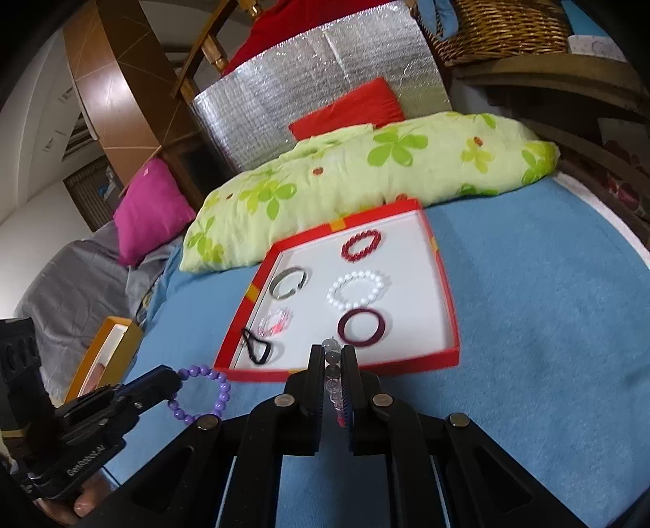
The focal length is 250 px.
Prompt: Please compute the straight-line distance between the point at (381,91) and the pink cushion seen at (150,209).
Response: Just about 0.929 meters.

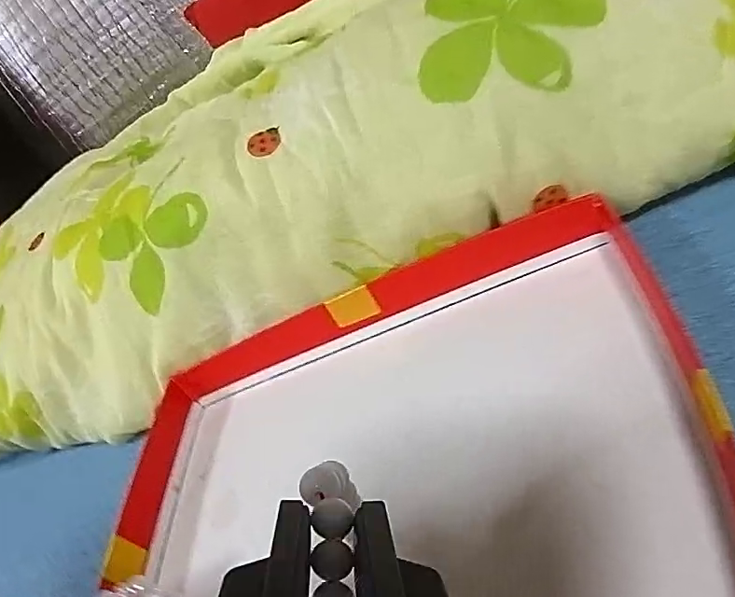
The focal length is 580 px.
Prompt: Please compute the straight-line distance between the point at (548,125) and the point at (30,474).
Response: Just about 0.473 meters.

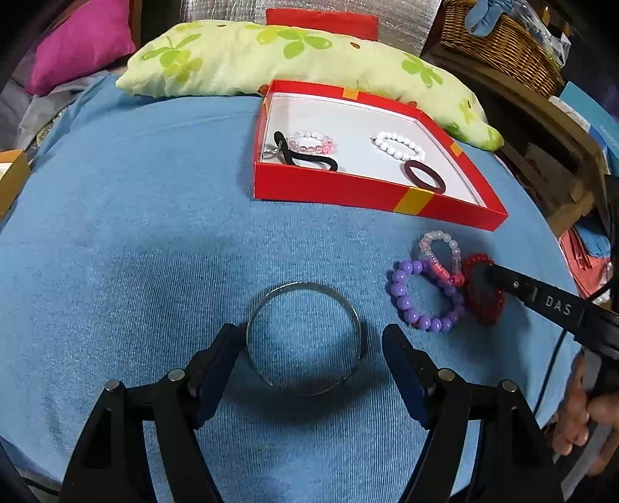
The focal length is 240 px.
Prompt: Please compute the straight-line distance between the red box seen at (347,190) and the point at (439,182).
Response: Just about 0.136 meters.

